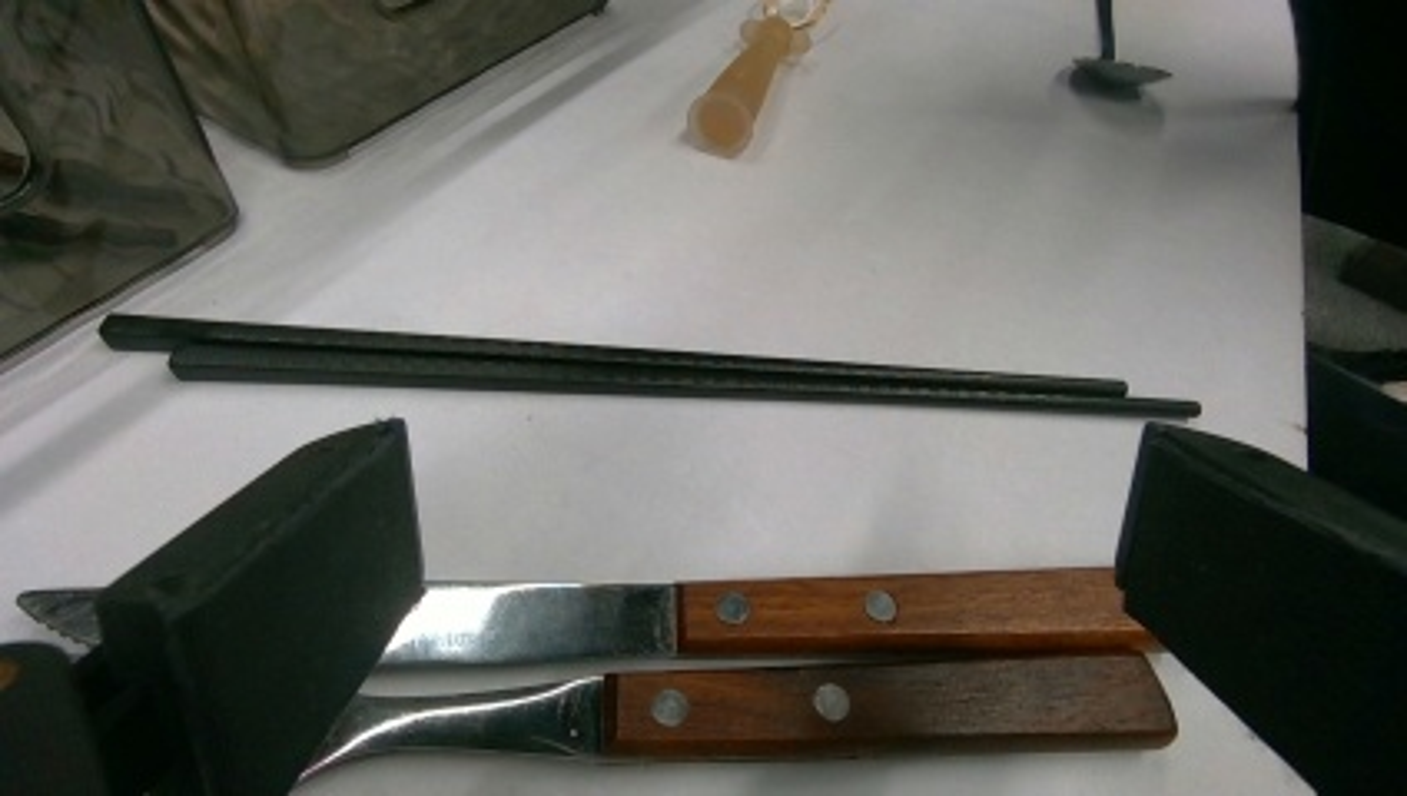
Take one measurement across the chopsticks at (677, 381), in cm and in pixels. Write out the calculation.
True size: about 25.6 cm
Edge pixels: (106, 344), (1196, 415)
Size in the image = sqrt((1196 - 106)^2 + (415 - 344)^2) = 1092 px
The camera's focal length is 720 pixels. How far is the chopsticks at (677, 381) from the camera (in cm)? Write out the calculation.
Distance = focal length * true size / size in the image = 720 * 25.6 / 1092 = 16.9 cm
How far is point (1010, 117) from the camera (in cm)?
27.0
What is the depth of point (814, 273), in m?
0.20
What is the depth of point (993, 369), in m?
0.18
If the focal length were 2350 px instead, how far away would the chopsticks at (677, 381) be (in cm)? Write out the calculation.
Distance = focal length * true size / size in the image = 2350 * 25.6 / 1092 = 55.1 cm
